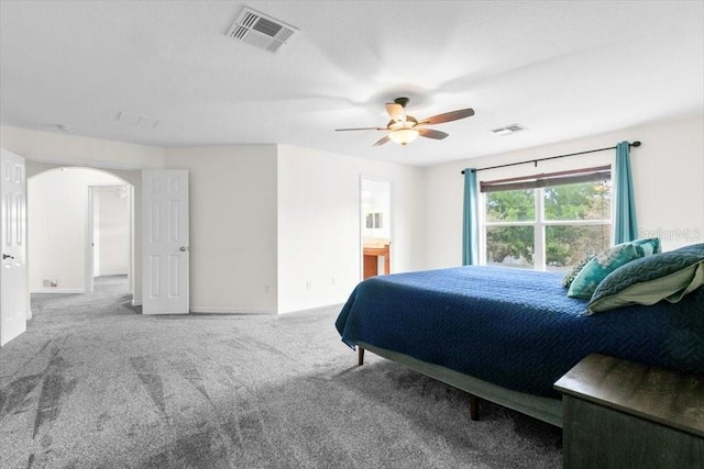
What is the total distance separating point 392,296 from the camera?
2484 mm

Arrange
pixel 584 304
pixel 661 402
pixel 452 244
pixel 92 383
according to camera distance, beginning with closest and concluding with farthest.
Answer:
pixel 661 402, pixel 584 304, pixel 92 383, pixel 452 244

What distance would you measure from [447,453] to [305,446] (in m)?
0.71

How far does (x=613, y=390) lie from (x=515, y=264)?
450cm

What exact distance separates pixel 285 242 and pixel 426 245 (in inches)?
115

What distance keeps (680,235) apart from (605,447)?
12.9 ft

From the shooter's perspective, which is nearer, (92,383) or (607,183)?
(92,383)

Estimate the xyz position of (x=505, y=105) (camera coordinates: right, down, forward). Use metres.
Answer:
(1.49, -1.25, 3.30)

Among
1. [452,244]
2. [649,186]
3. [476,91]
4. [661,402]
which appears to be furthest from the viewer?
[452,244]

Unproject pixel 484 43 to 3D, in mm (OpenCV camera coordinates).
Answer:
(858, -1238, 2199)

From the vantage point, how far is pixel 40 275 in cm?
614

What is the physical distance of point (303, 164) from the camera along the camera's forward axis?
494 cm

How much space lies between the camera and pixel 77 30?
2.04 m

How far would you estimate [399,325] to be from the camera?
237 centimetres

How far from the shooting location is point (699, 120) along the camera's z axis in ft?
11.8

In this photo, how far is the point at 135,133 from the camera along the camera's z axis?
4113 millimetres

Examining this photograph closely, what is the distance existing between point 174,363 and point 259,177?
2643 mm

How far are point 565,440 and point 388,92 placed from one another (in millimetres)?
2662

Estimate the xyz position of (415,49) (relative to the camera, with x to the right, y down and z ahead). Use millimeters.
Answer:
(424, -1240, 2281)

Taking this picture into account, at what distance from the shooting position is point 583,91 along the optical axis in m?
2.99

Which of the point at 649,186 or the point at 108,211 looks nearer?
the point at 649,186

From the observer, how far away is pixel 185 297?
4.66 metres

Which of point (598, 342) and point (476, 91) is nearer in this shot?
point (598, 342)
